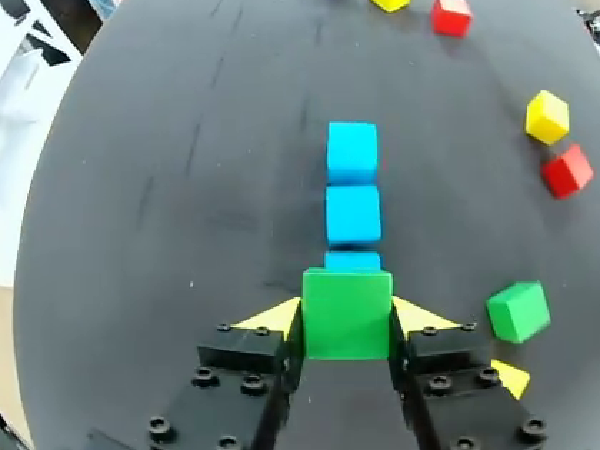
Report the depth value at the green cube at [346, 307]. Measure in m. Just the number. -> 0.099
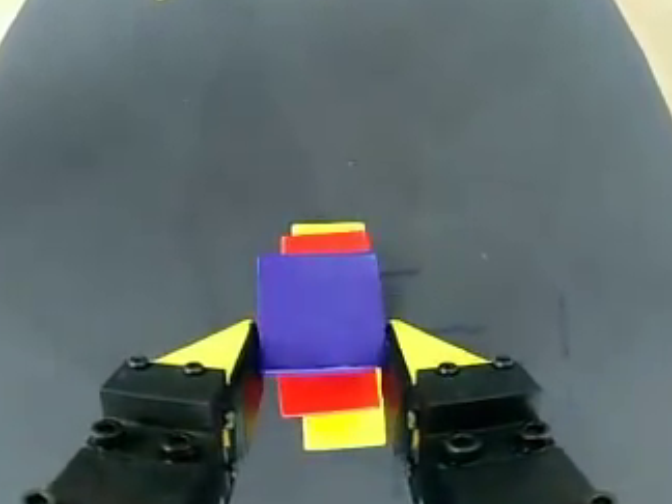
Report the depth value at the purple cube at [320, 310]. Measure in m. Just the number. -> 0.101
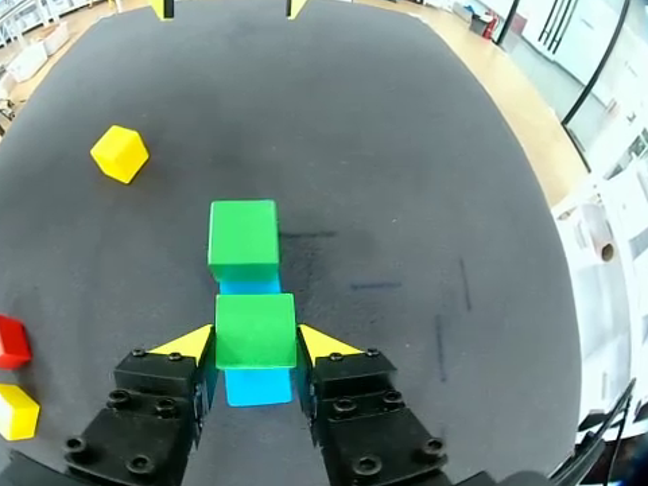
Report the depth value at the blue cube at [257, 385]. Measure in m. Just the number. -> 0.117
